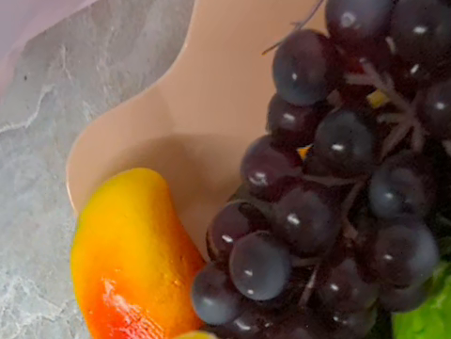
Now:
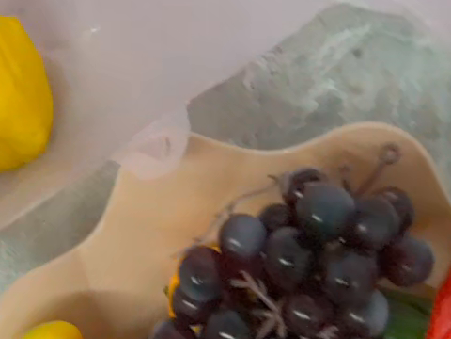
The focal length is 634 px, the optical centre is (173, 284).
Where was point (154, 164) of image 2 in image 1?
out of view
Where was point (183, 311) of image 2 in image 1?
[282, 126]
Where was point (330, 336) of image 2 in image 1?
out of view
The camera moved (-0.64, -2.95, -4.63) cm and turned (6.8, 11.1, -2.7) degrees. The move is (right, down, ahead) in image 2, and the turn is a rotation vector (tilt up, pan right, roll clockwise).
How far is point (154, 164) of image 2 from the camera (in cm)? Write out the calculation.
Same point in image 1: out of view, so can't triangulate
Depth by eye ≈ 27.5 cm
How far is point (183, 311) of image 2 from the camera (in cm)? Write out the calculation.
Same point in image 1: (282, 126)
Lens distortion: small, but non-square pixels can throw off triangulation
Depth by eye ≈ 24.0 cm
